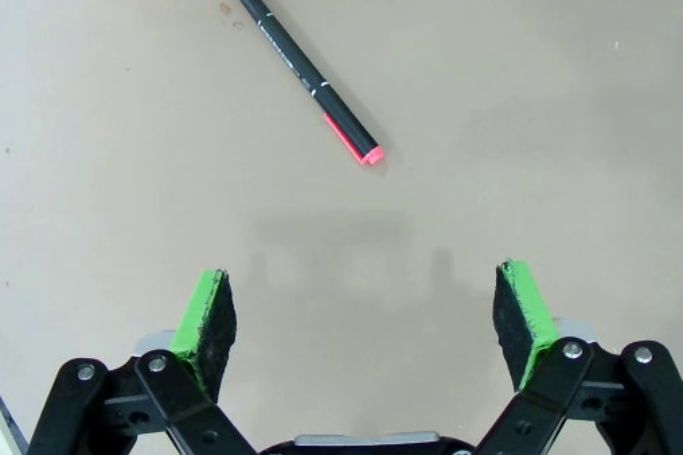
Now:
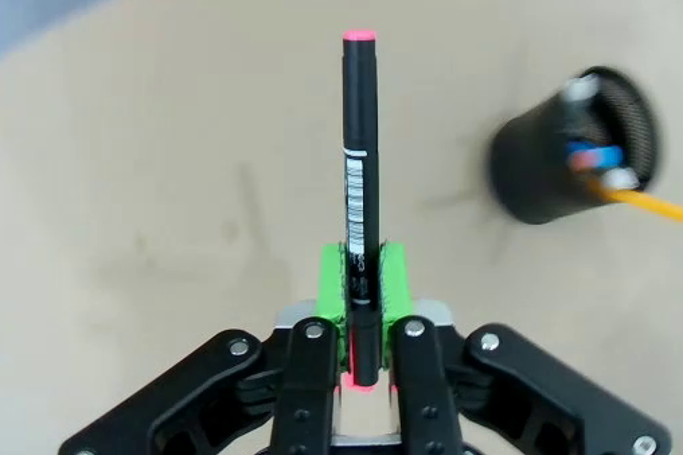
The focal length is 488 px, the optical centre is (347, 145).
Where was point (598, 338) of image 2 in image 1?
out of view
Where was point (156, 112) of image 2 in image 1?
out of view
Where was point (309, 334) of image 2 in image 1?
on the gripper
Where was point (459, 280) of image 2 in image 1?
[589, 11]
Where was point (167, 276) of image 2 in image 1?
[256, 41]
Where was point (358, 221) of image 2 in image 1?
moved
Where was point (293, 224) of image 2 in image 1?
out of view
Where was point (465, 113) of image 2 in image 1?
out of view
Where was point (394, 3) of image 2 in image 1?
out of view
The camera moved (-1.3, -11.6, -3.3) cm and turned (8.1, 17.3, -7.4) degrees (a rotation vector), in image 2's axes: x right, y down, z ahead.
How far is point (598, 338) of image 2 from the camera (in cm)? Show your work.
In image 1: out of view, so can't triangulate
Depth by eye ≈ 32.1 cm
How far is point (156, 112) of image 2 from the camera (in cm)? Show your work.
In image 1: out of view, so can't triangulate
Depth by eye ≈ 30.8 cm
